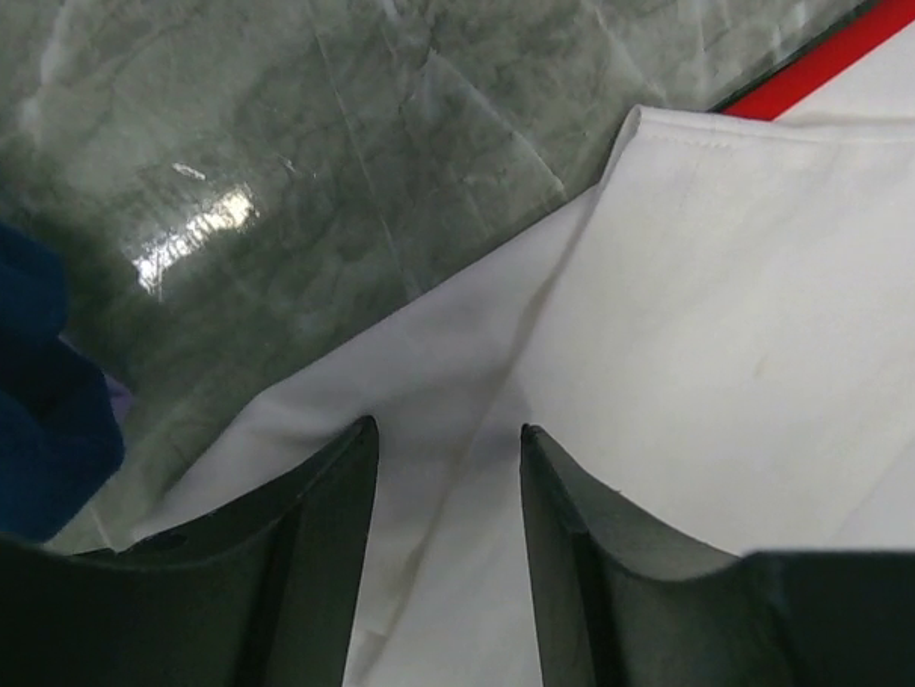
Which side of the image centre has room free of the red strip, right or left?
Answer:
left
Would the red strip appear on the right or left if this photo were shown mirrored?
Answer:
left
